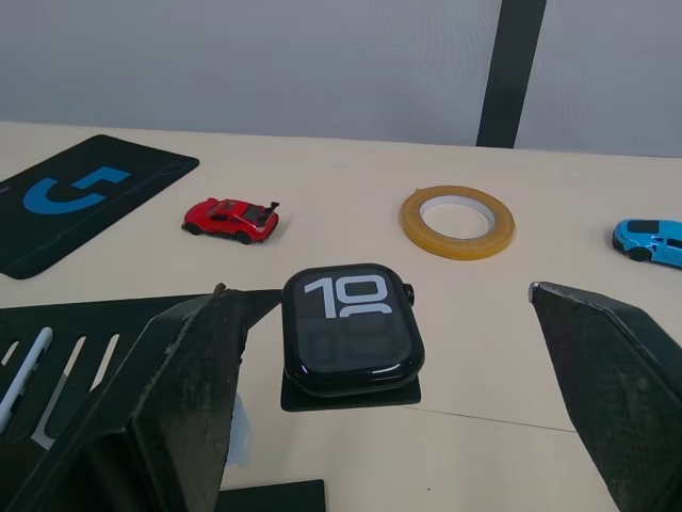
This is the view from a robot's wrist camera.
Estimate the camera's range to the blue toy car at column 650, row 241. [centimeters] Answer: It's 37.7 centimeters away.
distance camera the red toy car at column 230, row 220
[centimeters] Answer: About 42.7 centimeters from the camera.
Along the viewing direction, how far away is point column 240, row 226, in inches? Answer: It's about 16.7 inches away.
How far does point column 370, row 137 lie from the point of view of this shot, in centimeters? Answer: It's 72.4 centimeters away.
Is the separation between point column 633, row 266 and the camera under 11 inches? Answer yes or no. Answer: no
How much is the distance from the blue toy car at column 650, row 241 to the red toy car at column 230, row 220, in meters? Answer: Somewhere around 0.398 meters.
